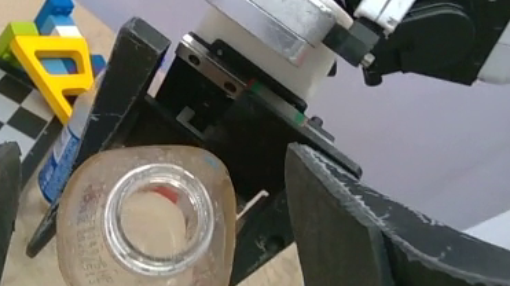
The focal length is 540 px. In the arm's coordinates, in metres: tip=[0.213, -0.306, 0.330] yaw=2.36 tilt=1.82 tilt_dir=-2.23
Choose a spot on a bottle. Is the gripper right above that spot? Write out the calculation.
Bottle: at (146, 223)
Spot straight below the gripper: (123, 202)
Gap right in the image ≈ 0.008 m
Gap up in the image ≈ -0.004 m
Image right, in the arm's axes = (cos(yaw), sin(yaw)) = (cos(2.36), sin(2.36)) = (-0.710, 0.704)
Image up, in the arm's axes = (-sin(yaw), cos(yaw)) = (-0.704, -0.710)
Move = gap right × image right + gap up × image up = 0.008 × (-0.710, 0.704) + (-0.004) × (-0.704, -0.710) = (-0.003, 0.008) m
New position = tip + move = (0.213, -0.306) + (-0.003, 0.008) = (0.210, -0.298) m
Distance to move = √((-0.003)² + 0.008²) = 0.009 m
Lined up (within 0.02 m)? 0.009 < 0.02, so yes
